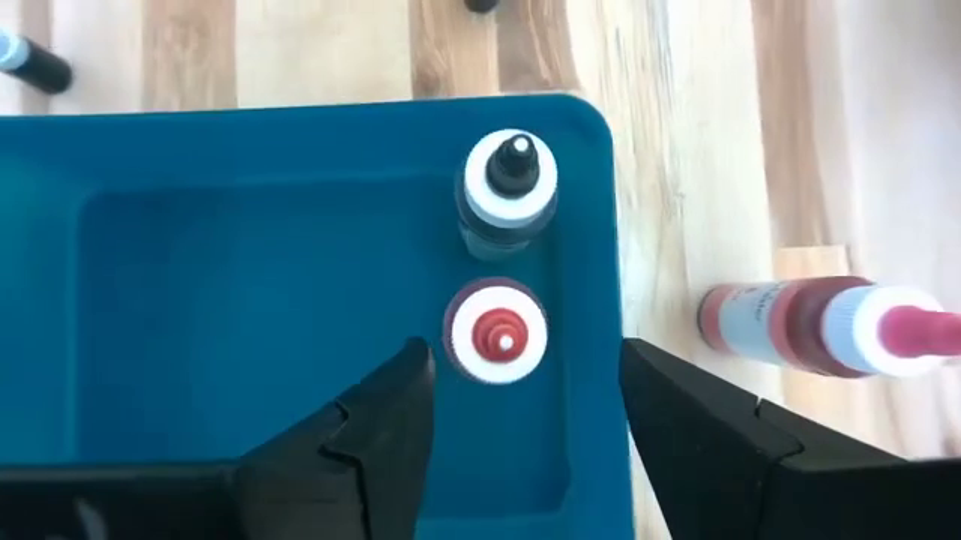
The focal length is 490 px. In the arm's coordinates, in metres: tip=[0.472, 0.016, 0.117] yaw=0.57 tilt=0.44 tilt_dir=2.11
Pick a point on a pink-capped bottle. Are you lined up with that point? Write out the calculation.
Pink-capped bottle: pixel (819, 329)
Where the gripper would land: (520, 348)
Error right in the image ≈ 0.099 m
Error up in the image ≈ 0.004 m
Image right, in the arm's axes = (cos(yaw), sin(yaw)) = (cos(0.57), sin(0.57)) = (0.842, 0.540)
Image up, in the arm's axes = (-sin(yaw), cos(yaw)) = (-0.540, 0.842)
Move = error right × image right + error up × image up = 0.099 × (0.842, 0.540) + 0.004 × (-0.540, 0.842) = (0.081, 0.057) m
Target = tip + move = (0.472, 0.016) + (0.081, 0.057) = (0.553, 0.073) m
Length of the move = √(0.081² + 0.057²) = 0.099 m
Lined up (within 0.02 m)? 0.099 ≥ 0.02, so no
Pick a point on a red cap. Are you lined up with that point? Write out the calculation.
Red cap: pixel (499, 333)
Where the gripper would land: (520, 348)
Error right in the image ≈ -0.006 m
Error up in the image ≈ 0.004 m
Image right, in the arm's axes = (cos(yaw), sin(yaw)) = (cos(0.57), sin(0.57)) = (0.842, 0.540)
Image up, in the arm's axes = (-sin(yaw), cos(yaw)) = (-0.540, 0.842)
Move = error right × image right + error up × image up = -0.006 × (0.842, 0.540) + 0.004 × (-0.540, 0.842) = (-0.007, 0.000) m
Target = tip + move = (0.472, 0.016) + (-0.007, 0.000) = (0.465, 0.016) m
Length of the move = √((-0.007)² + 0.000²) = 0.007 m
Lined up (within 0.02 m)? 0.007 < 0.02, so yes
